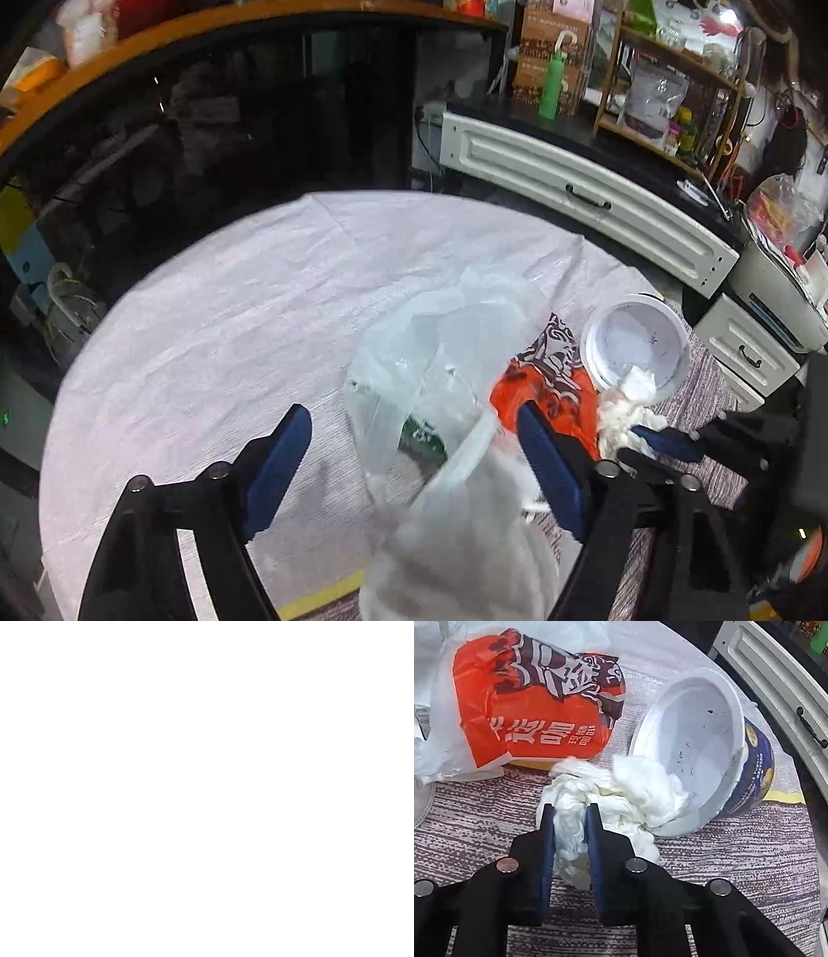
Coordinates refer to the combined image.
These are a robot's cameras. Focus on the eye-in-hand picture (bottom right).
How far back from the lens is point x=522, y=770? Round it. 6 inches
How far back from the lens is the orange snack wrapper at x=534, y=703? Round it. 5 inches
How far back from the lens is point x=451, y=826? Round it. 5 inches
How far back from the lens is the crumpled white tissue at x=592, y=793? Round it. 5 inches
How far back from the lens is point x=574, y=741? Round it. 6 inches
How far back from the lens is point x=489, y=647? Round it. 4 inches
